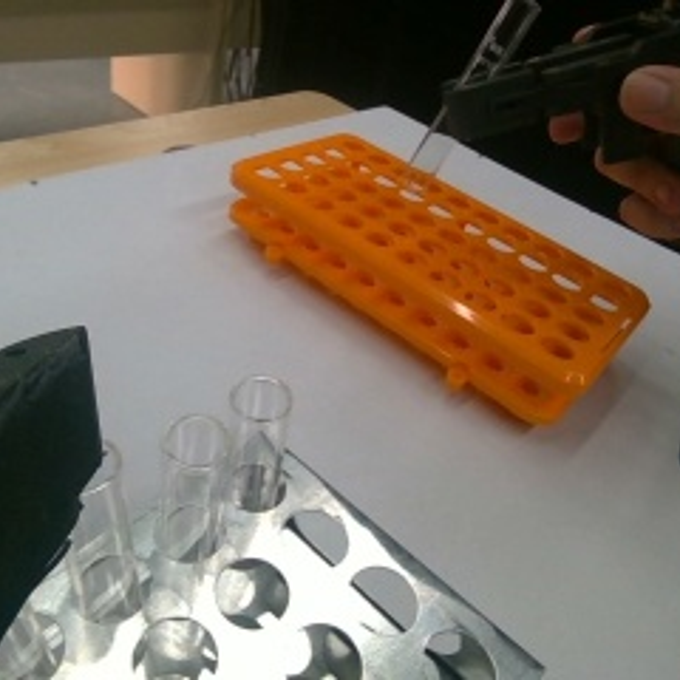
- The test tube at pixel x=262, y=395 stays put while the orange rack at pixel x=502, y=304 is moved to it. Is that move closer to the camera or farther from the camera? Format: JSON
- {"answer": "closer"}
- Which side of the orange rack at pixel x=502, y=304 is the test tube on in the image, left or right? Format: JSON
- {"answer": "left"}
